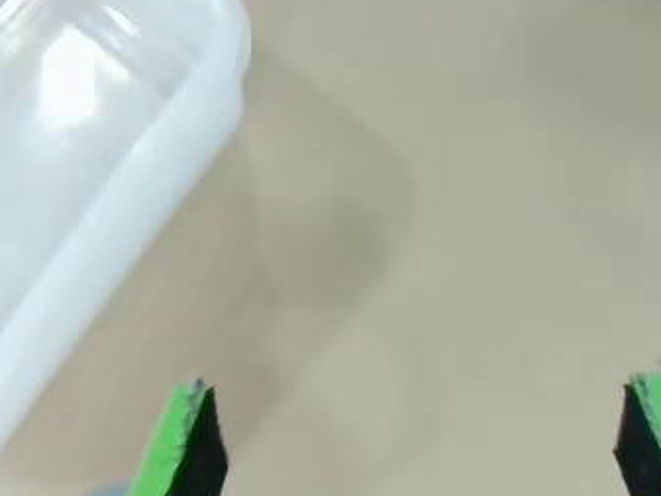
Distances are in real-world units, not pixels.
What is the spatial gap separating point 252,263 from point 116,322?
0.083 meters

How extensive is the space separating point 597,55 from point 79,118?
294 millimetres

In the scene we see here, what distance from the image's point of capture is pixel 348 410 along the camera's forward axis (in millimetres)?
364

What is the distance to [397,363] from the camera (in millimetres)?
364

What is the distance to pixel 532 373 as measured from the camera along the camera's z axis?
357 mm

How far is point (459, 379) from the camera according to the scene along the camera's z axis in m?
0.360

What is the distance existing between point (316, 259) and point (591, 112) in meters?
0.171

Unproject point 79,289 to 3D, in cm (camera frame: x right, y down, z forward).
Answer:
(-11.2, 1.8, 30.4)

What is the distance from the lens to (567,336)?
357 millimetres

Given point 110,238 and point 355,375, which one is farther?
point 355,375

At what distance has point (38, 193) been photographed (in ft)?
1.246

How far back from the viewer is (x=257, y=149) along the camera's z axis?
383 millimetres

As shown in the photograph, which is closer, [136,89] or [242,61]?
[242,61]

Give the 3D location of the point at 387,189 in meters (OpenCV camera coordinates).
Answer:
(0.030, -0.031, 0.374)

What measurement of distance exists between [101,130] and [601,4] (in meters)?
0.293

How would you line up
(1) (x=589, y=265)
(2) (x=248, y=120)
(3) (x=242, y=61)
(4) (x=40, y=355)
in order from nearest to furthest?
(3) (x=242, y=61) < (4) (x=40, y=355) < (1) (x=589, y=265) < (2) (x=248, y=120)

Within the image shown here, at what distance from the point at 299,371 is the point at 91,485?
138mm

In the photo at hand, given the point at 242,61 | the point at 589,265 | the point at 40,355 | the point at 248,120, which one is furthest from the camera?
the point at 248,120

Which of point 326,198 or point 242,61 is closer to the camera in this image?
point 242,61

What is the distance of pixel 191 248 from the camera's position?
38.0cm

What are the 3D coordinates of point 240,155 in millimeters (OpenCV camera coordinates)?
(-50, -50, 383)

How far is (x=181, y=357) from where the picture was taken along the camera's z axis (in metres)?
0.374

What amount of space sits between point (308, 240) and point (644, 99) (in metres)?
0.203
